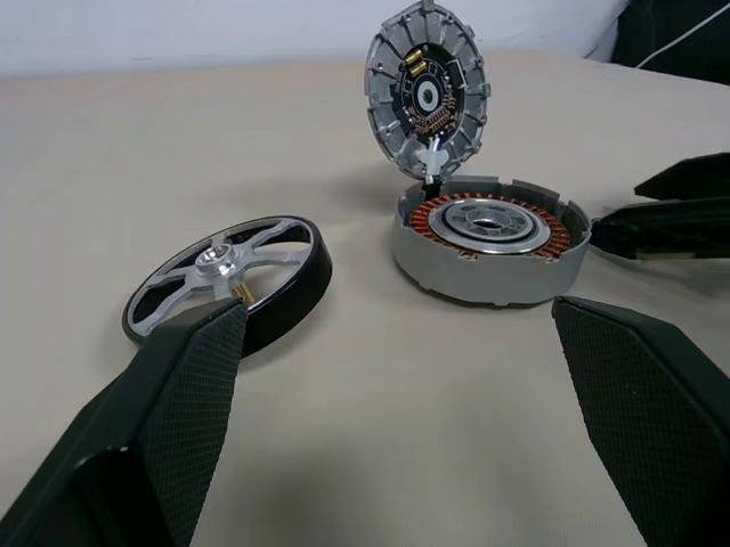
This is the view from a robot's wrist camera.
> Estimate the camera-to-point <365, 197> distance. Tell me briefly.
Close to 299 mm.
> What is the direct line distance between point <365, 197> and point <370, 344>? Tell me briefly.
Around 139 mm.
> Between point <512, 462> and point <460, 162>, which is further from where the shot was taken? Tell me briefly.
Point <460, 162>, it's more distant.
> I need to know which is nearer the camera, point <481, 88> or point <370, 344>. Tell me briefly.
I'd say point <370, 344>.
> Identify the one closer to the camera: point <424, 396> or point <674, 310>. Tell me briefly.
It looks like point <424, 396> is nearer.
